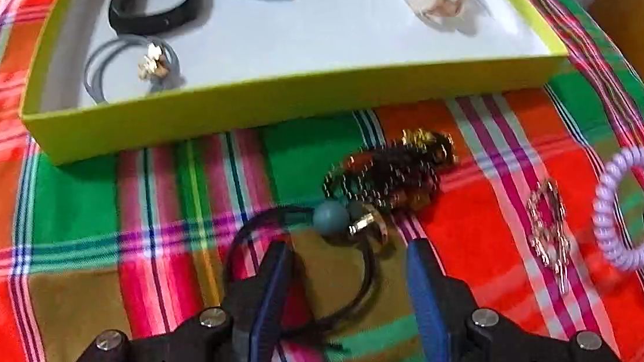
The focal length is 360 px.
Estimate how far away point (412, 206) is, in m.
0.136
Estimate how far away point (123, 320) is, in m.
0.099
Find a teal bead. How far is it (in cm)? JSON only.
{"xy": [331, 217], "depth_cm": 12.4}
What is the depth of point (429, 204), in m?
0.147
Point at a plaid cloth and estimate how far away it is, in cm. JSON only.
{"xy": [107, 246], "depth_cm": 11.0}
